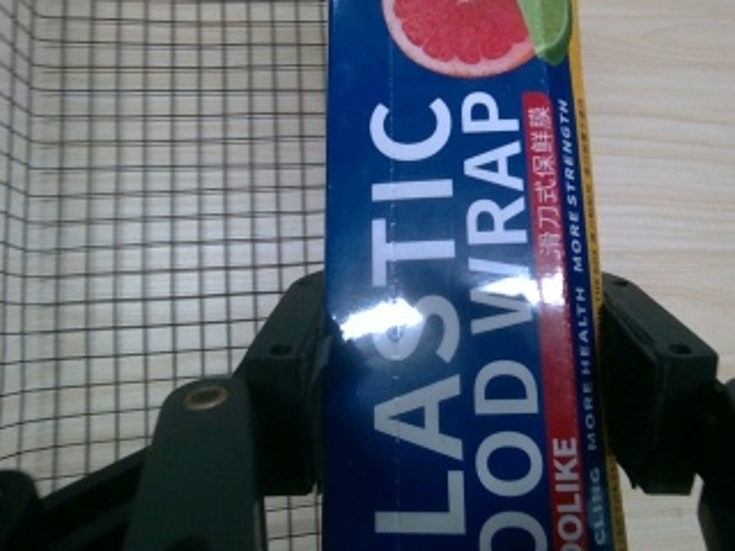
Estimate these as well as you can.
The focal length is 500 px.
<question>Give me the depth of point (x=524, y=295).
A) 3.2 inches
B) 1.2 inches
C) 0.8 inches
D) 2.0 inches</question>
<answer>A</answer>
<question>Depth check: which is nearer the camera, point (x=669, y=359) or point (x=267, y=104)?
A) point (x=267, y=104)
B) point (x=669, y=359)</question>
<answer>B</answer>
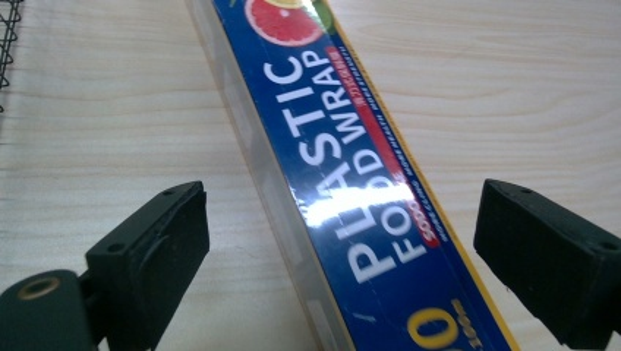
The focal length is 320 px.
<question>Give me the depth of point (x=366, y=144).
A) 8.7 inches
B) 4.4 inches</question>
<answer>B</answer>
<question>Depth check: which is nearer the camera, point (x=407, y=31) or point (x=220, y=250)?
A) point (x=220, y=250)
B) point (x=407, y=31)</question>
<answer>A</answer>
